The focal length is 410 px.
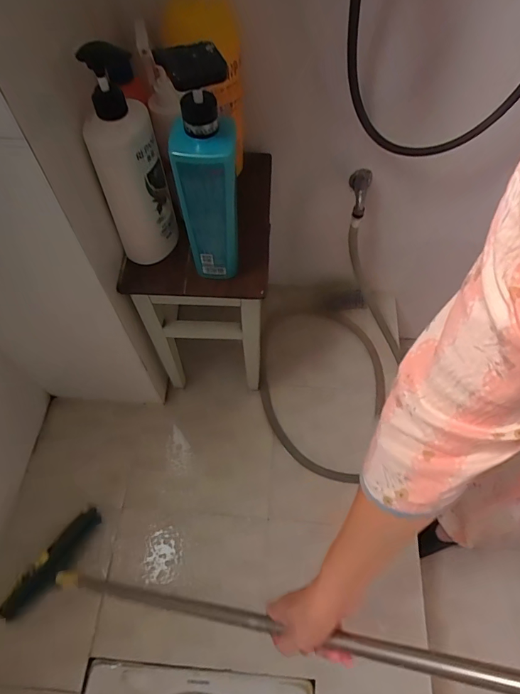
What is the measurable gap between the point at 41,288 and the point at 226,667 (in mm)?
734

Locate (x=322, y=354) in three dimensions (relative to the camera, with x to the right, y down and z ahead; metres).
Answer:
(0.153, 0.018, 1.003)

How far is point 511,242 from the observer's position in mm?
225

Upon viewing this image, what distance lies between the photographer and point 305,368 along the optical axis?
3.247ft

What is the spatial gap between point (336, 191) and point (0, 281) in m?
0.627

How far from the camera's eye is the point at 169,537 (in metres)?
0.814

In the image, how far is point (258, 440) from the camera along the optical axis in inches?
36.32

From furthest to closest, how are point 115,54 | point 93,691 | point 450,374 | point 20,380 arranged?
point 20,380
point 93,691
point 115,54
point 450,374

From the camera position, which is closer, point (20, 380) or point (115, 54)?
point (115, 54)

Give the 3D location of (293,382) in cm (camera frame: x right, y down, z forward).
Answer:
(8.1, 8.4, 97.8)

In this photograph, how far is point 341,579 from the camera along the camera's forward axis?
0.411 meters

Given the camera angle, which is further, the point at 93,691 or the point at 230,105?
the point at 93,691

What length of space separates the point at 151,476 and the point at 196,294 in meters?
0.457

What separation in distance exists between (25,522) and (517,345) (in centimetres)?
101.4

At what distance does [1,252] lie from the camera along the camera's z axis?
59.4 centimetres

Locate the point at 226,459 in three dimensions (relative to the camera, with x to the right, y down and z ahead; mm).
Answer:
(-75, 249, 903)

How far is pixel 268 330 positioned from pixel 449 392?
0.722m

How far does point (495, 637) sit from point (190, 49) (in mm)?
1221

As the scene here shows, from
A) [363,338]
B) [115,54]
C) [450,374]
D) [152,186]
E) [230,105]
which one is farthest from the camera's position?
[363,338]

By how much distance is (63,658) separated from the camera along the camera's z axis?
29.22 inches

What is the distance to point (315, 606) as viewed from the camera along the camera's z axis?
1.364 ft

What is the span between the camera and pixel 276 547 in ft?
2.662
